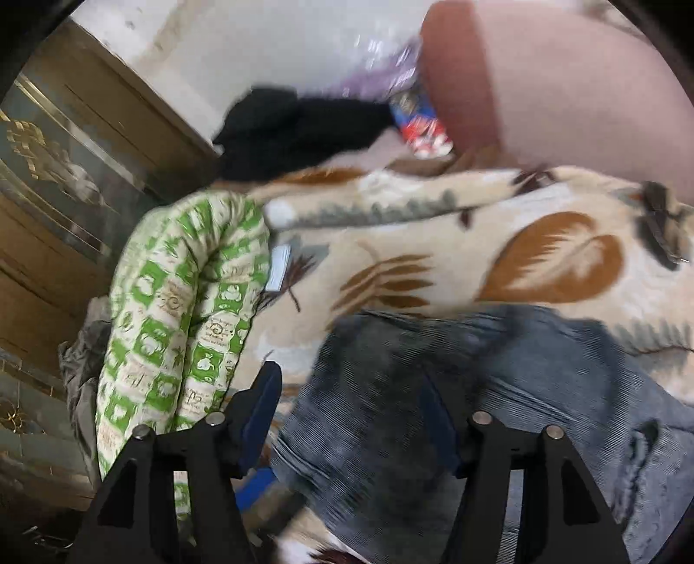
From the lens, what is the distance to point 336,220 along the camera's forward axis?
0.30 m

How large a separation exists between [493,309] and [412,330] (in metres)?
0.06

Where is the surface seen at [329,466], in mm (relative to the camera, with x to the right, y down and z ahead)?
(-11, 118, 159)

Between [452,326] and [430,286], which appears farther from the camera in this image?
[430,286]

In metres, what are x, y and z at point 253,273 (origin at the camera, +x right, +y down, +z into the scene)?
(-0.111, -0.029, 0.306)

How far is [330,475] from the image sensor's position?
0.507 feet

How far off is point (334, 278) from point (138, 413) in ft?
0.85

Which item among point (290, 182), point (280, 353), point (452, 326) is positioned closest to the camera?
point (452, 326)

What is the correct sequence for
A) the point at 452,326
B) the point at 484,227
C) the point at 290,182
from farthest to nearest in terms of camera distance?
the point at 290,182 → the point at 484,227 → the point at 452,326

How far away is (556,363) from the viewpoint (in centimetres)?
12.8

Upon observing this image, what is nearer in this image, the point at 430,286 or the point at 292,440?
the point at 292,440

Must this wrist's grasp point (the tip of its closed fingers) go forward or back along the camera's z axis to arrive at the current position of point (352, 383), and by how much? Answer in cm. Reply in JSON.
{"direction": "forward", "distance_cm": 4.8}

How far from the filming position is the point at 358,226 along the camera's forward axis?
295mm

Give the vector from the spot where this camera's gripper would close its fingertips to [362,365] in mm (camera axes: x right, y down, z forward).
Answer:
(10, 10, 50)

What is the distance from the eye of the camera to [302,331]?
264 millimetres

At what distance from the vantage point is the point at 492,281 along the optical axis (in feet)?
0.67

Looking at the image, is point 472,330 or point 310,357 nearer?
point 472,330

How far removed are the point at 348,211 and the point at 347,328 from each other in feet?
0.50

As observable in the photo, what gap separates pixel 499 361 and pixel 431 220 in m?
0.17

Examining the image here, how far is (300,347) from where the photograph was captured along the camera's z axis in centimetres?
25.7

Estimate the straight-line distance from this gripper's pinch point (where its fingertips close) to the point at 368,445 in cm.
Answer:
6.6

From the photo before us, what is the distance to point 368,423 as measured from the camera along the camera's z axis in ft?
0.53

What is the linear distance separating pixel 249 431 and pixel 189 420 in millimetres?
249

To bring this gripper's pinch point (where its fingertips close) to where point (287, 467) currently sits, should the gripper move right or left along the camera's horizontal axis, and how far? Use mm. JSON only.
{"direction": "left", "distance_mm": 46}

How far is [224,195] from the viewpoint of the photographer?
0.26m

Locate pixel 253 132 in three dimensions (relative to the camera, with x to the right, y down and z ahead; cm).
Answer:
(-16.7, -29.6, 38.9)

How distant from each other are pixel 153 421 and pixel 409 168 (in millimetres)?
404
